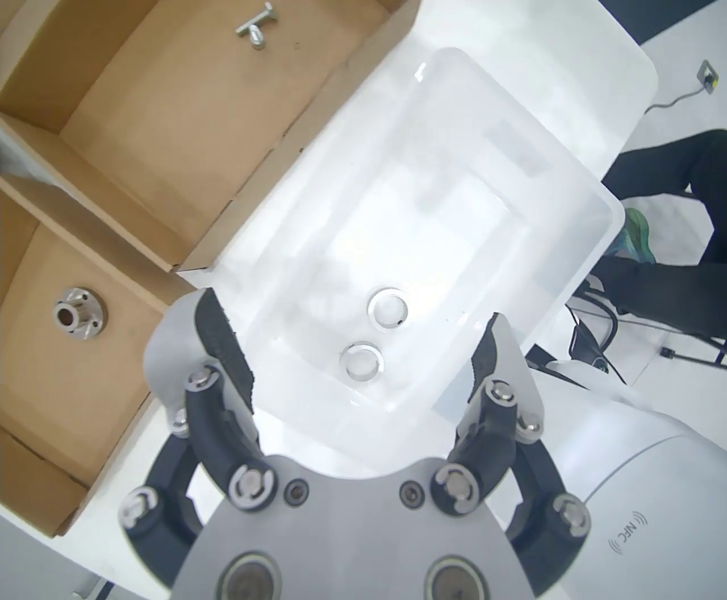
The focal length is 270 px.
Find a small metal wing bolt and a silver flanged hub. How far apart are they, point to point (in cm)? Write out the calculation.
Small metal wing bolt: at (255, 28), depth ≈ 22.9 cm
Silver flanged hub: at (71, 313), depth ≈ 26.4 cm
Difference in the image plane ≈ 33.1 cm
Depth difference = 26.4 - 22.9 = 3.5 cm
Total distance = √(difference in the image plane² + depth difference²) = √(33.1² + 3.5²) = 33.3 cm
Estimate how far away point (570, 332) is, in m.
0.75
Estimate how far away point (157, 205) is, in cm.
26.4
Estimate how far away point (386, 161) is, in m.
0.27
